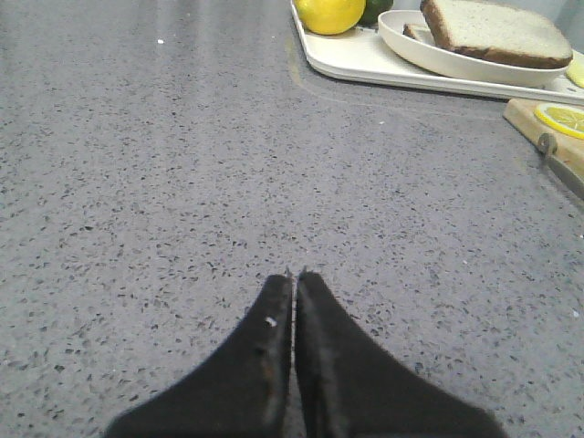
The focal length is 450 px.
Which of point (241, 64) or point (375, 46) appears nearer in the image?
point (241, 64)

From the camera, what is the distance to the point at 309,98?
1.163 feet

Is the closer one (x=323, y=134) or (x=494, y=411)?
(x=494, y=411)

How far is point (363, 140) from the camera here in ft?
1.004

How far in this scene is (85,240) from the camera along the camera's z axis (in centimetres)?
18.7

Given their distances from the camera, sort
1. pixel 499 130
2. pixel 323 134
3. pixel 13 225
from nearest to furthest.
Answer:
pixel 13 225 → pixel 323 134 → pixel 499 130

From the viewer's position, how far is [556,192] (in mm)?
285

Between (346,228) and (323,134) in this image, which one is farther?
(323,134)

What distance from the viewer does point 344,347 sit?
0.264 feet

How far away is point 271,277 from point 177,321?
2.42 inches

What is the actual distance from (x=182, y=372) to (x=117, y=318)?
1.28 inches

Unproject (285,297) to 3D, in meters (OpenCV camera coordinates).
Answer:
(-0.002, 0.023, 0.104)

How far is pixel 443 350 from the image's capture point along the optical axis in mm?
168

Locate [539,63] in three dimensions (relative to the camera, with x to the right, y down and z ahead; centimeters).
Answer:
(22.9, -12.5, 41.9)

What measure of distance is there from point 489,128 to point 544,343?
21.9 cm

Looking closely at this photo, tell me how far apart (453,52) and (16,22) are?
38.7 centimetres

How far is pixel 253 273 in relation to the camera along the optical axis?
0.608ft

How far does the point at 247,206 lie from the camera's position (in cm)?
22.3

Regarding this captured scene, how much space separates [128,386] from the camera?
13.9cm

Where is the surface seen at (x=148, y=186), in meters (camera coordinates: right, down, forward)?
(-0.072, -0.006, 0.224)

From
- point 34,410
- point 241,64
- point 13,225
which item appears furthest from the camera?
point 241,64

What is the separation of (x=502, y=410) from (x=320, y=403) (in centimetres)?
10.7

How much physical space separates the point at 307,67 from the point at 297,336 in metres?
0.340
